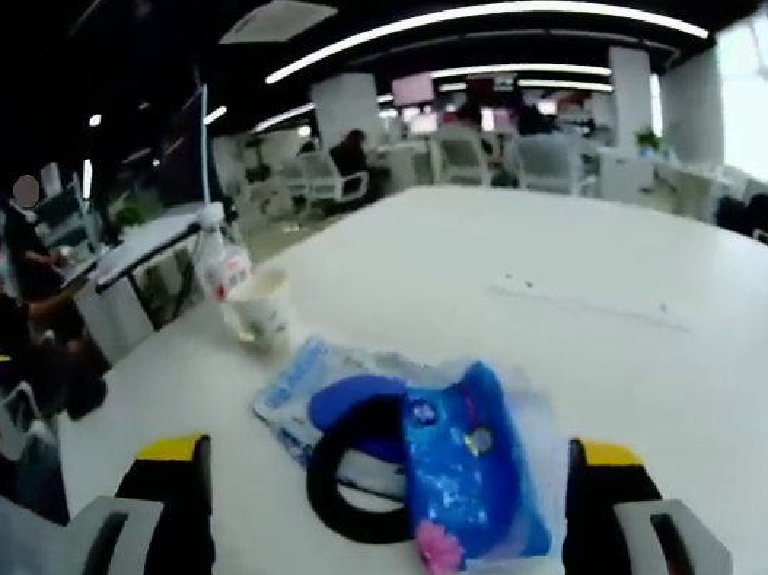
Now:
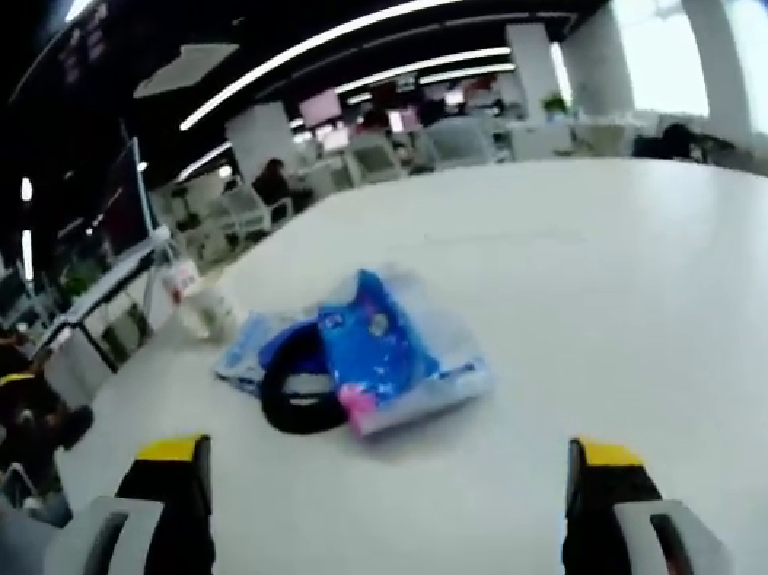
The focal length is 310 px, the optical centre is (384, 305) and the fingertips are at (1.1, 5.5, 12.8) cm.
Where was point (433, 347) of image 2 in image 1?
[547, 506]
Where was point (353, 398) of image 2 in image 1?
[434, 541]
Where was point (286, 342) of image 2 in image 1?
[352, 411]
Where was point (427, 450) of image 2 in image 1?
out of view
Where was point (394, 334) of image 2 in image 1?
[499, 464]
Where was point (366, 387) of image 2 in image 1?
[450, 526]
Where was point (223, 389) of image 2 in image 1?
[260, 431]
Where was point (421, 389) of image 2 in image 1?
[522, 561]
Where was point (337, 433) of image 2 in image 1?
[397, 551]
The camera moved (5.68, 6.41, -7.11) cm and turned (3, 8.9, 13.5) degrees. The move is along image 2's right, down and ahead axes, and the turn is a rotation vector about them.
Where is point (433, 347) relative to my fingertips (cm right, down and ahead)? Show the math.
Same point in image 1: (547, 506)
Lens distortion: too large to triangulate
Depth ≈ 19.8 cm
Right of the camera = (x - centre x) * depth / focal length = (433 - 384) * 19.8 / 310 = 3.1 cm
Down from the camera = (y - centre y) * depth / focal length = (347 - 305) * 19.8 / 310 = 2.7 cm
Offset = (right, down, depth) - fingertips = (3.1, 2.7, 19.8) - (1.1, 5.5, 12.8) = (2.0, -2.8, 7.0) cm
Between the fingers? no
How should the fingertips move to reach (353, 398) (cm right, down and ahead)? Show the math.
Same point in image 1: (434, 541)
Lens distortion: too large to triangulate
Depth ≈ 19.7 cm
Right of the camera ≈ -2.1 cm
Down from the camera ≈ 6.1 cm
Offset = (right, down, depth) - fingertips = (-2.1, 6.1, 19.7) - (1.1, 5.5, 12.8) = (-3.2, 0.6, 6.9) cm
Between the fingers? no
